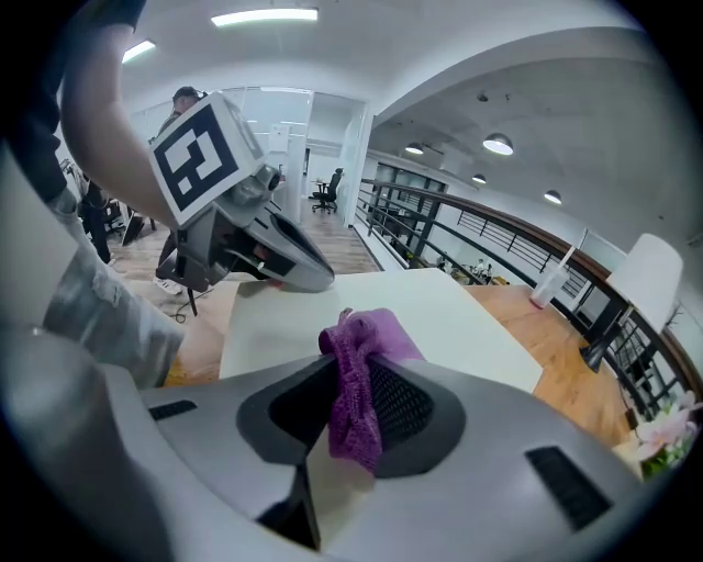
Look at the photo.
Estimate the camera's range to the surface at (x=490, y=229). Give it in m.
5.006
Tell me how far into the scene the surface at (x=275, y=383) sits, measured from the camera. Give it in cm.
6.3
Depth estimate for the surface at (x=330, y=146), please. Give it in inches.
177.4
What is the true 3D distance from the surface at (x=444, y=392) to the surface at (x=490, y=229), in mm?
7230
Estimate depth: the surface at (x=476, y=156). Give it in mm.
4320
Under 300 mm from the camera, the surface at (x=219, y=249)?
yes
